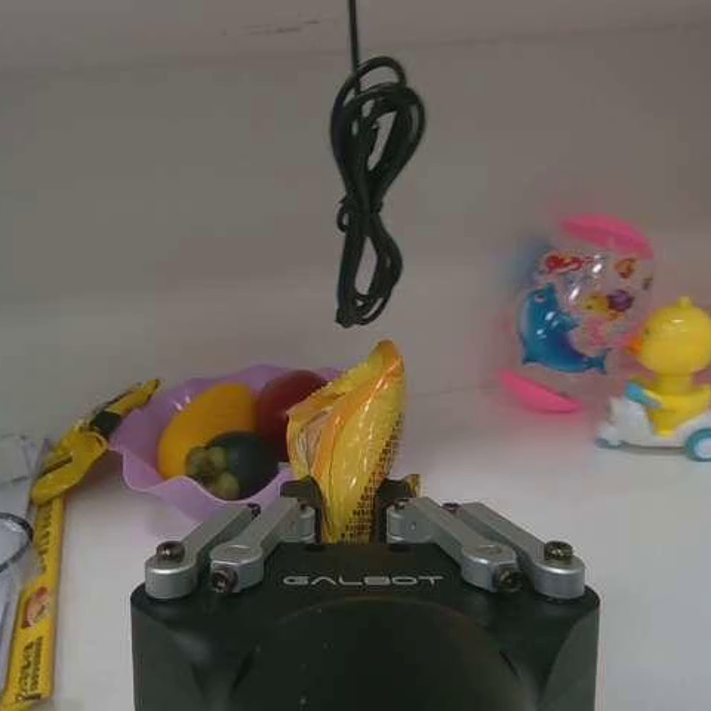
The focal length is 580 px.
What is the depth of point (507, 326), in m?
0.586
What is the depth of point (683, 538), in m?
0.366
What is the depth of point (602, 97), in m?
0.523
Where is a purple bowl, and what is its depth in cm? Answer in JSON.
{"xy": [135, 437], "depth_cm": 45.7}
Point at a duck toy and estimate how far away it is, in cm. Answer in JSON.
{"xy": [662, 411], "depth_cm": 43.8}
